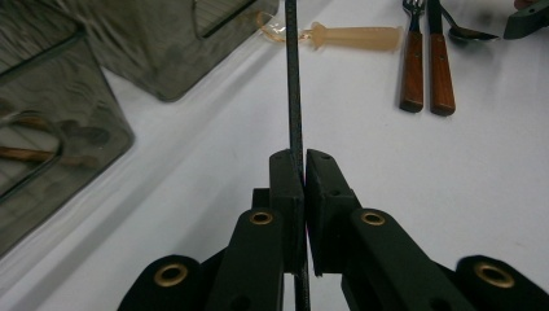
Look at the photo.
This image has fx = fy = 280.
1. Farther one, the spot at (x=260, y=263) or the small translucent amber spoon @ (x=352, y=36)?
The small translucent amber spoon @ (x=352, y=36)
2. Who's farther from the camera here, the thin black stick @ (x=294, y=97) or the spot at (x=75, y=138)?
The spot at (x=75, y=138)
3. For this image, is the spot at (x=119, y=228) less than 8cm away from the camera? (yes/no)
No
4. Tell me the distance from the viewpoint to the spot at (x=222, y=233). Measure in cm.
15.3cm
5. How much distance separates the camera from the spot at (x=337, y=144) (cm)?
19.2cm
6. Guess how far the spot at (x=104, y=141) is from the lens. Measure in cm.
15.2cm
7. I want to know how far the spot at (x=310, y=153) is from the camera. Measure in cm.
10.0cm
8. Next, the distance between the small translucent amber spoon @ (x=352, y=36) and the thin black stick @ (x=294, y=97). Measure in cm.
16.1cm
